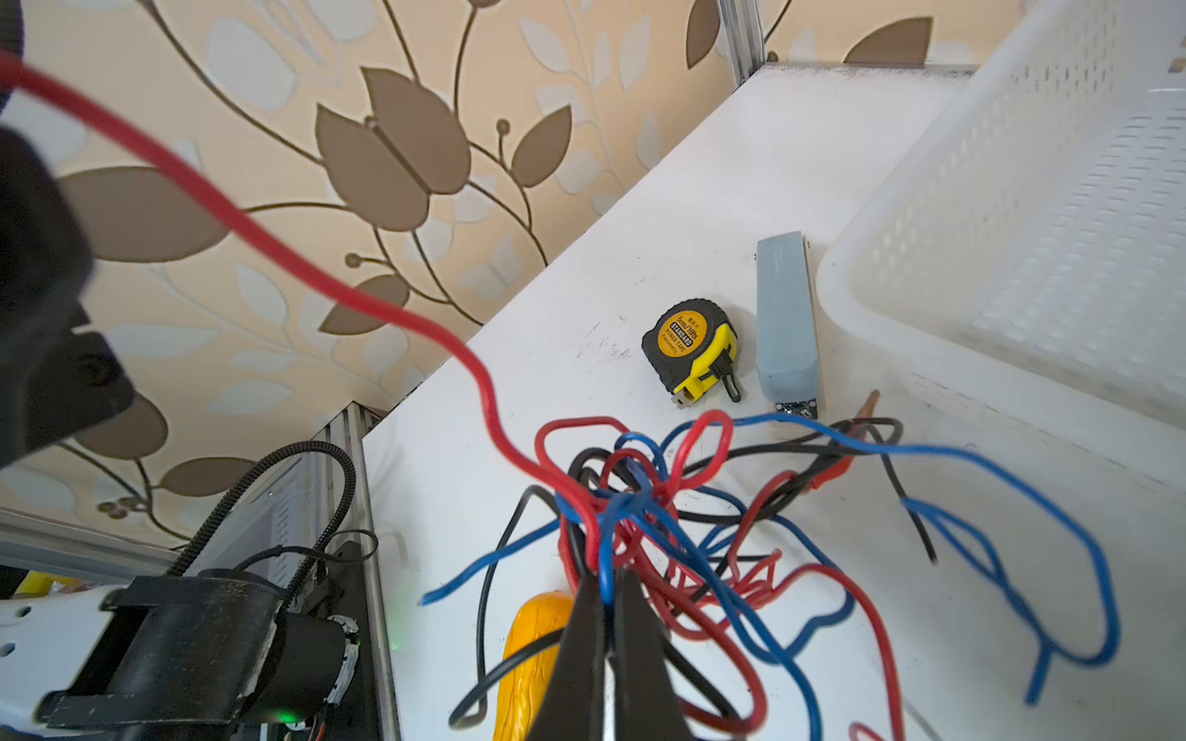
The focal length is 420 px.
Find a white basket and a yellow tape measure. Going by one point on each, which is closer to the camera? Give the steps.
White basket: pixel (1007, 266), depth: about 27.2 cm
Yellow tape measure: pixel (689, 346), depth: about 31.8 cm
Comparison: 27.2 < 31.8
Answer: white basket
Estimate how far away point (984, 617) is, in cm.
19.6
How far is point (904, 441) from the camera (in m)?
0.250
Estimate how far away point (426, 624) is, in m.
0.333
